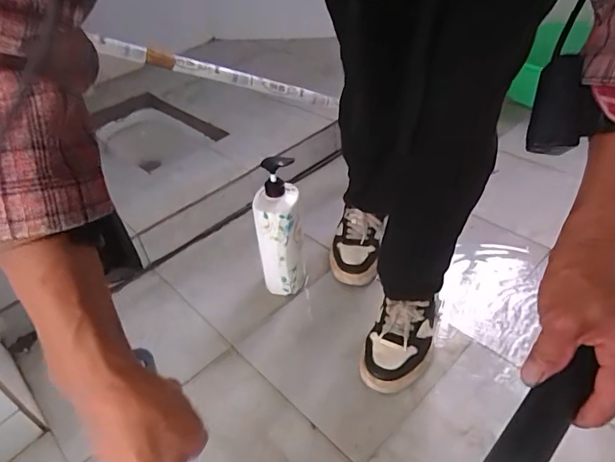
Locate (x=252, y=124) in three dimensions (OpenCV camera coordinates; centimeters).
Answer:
(-15.2, -29.3, 122.5)

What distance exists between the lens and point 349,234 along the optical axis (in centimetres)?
92.0

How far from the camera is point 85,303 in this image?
0.257 metres

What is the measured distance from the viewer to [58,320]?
25.2cm

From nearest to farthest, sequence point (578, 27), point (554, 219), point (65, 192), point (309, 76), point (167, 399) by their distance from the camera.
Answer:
point (65, 192)
point (167, 399)
point (578, 27)
point (554, 219)
point (309, 76)

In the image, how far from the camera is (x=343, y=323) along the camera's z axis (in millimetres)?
826

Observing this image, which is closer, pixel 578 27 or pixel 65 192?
pixel 65 192

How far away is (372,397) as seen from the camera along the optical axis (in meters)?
0.721

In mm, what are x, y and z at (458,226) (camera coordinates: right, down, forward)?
(214, -6, 641)

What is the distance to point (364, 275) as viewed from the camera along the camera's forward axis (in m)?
0.869

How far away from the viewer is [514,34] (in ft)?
1.532

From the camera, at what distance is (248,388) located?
73.8cm

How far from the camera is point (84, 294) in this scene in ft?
0.851

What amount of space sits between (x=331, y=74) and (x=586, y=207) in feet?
4.426

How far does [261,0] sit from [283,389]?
99.3cm

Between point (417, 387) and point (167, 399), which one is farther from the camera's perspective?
point (417, 387)

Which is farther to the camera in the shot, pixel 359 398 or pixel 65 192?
pixel 359 398

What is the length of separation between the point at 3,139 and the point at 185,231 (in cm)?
76.9

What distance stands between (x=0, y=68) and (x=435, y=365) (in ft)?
2.329

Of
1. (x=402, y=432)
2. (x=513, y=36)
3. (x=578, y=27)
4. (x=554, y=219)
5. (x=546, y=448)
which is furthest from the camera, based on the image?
(x=554, y=219)

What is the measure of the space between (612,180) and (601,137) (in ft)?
0.132

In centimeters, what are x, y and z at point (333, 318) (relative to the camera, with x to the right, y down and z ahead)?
(4.8, 16.3, 83.6)

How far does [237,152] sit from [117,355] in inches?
37.68
